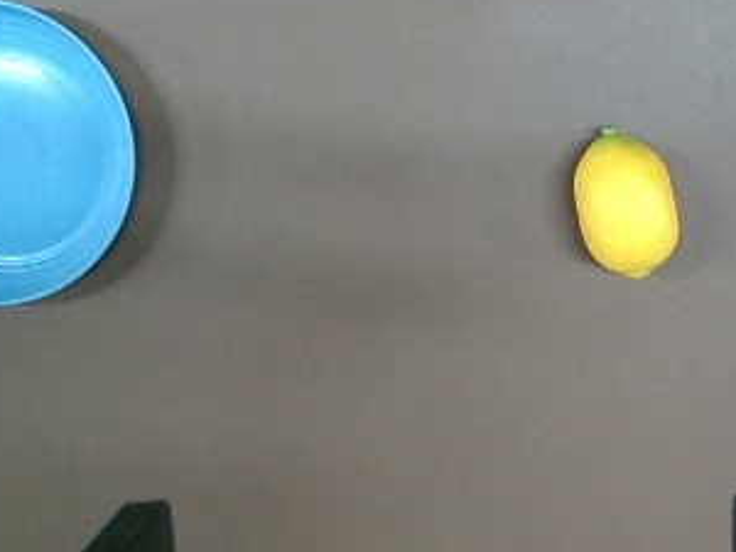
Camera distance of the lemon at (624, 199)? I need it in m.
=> about 0.526 meters
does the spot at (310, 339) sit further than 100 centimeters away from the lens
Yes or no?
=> no
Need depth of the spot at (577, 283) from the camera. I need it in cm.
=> about 60.8 centimeters
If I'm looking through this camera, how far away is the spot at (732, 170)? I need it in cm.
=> about 57.3 centimeters
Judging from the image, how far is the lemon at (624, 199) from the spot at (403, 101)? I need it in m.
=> about 0.161 meters
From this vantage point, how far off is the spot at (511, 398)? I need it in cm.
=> about 63.3 centimeters
